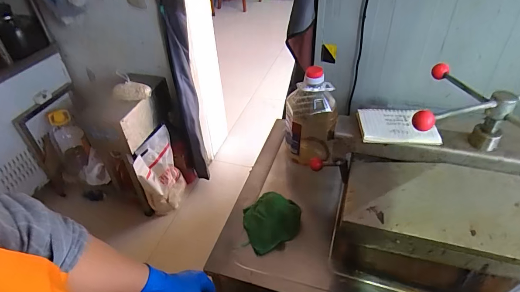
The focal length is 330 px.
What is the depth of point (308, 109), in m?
0.825
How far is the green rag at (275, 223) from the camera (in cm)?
74.9
